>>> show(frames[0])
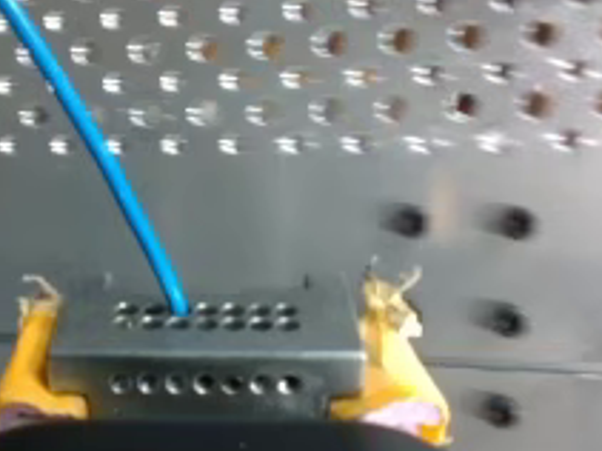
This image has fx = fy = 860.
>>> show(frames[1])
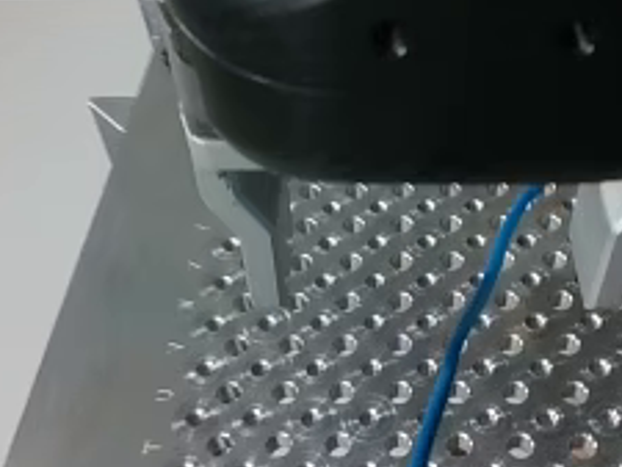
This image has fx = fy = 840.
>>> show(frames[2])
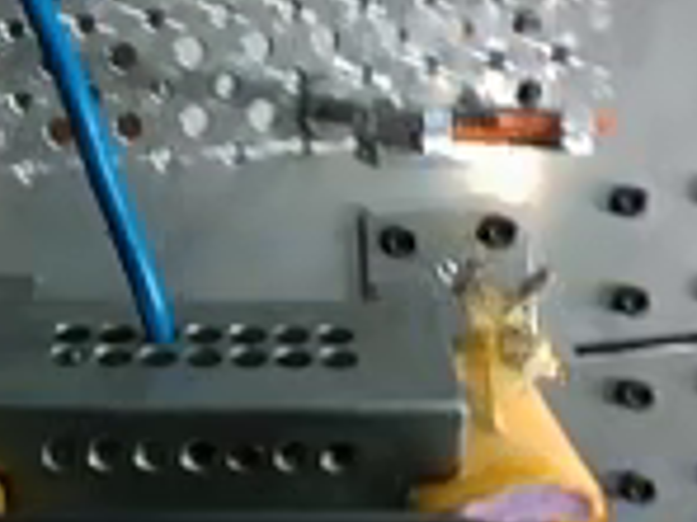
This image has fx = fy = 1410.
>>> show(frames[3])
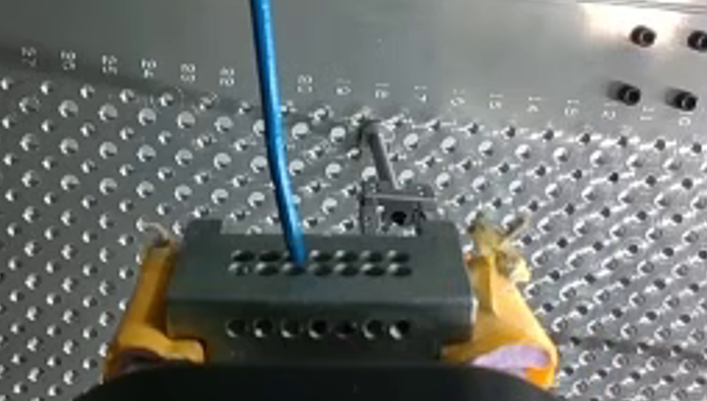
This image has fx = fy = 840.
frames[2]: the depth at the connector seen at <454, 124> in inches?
I'd estimate 17.5 in.
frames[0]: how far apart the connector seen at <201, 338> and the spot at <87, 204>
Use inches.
My estimate is 7.3 in.
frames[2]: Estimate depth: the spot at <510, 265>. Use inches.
The depth is 17.8 in.
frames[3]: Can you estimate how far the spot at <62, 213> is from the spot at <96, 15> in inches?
The distance is about 4.6 in.
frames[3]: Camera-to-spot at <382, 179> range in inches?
It's roughly 18.3 in from the lens.
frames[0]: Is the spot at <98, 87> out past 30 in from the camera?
No.
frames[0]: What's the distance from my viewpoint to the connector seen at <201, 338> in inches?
About 4.7 in from the camera.
